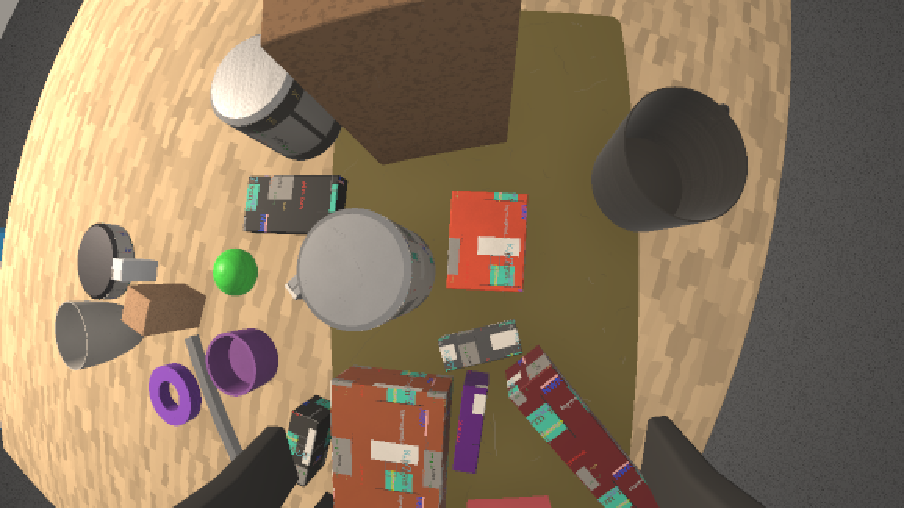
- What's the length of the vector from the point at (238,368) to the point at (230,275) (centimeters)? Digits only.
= 9
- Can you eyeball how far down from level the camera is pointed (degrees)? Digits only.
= 84
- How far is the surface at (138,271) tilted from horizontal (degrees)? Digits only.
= 90
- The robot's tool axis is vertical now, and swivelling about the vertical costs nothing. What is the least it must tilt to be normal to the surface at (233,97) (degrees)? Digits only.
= 0
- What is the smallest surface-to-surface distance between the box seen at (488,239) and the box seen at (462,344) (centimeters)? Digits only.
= 2
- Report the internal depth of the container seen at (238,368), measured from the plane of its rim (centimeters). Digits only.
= 3
